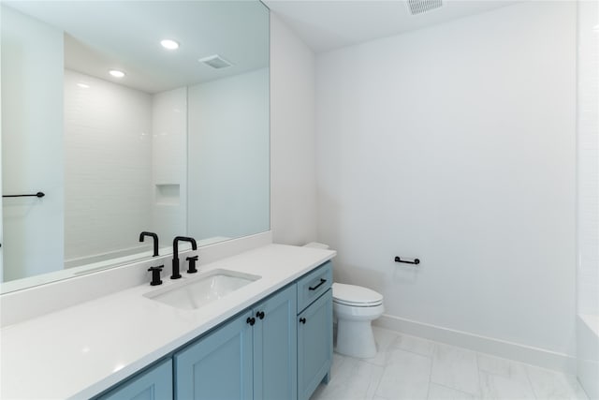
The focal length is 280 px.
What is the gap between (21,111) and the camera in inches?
39.8

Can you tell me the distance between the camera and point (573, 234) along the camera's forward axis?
6.30 ft

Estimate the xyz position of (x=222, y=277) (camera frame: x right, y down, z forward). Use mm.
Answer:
(-412, 415, 1495)

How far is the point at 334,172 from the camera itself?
9.11 feet

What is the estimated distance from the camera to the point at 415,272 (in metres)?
2.44

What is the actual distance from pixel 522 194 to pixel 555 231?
32cm

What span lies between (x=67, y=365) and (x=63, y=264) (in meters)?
0.56

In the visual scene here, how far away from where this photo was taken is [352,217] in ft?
8.85

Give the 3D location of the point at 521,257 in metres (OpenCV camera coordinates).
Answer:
(1.64, 0.42, 2.07)

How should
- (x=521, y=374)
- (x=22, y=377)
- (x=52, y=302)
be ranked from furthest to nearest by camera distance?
(x=521, y=374) → (x=52, y=302) → (x=22, y=377)

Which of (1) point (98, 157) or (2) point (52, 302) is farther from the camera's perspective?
(1) point (98, 157)

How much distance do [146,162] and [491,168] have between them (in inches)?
93.2

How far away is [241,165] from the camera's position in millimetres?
2043

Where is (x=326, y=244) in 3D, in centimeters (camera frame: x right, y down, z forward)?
(27, 45, 279)

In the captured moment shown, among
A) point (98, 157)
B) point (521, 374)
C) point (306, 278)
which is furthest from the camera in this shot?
point (521, 374)

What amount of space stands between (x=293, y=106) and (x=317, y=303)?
64.9 inches

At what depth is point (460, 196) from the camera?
2.25 m

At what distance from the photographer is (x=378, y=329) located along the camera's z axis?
2.56 metres

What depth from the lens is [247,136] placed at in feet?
6.76

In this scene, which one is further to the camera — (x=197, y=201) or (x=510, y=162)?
(x=510, y=162)

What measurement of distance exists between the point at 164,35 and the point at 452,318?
2.83 m

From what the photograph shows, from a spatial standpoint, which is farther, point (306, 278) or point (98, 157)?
point (306, 278)

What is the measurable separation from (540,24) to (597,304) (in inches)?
76.2
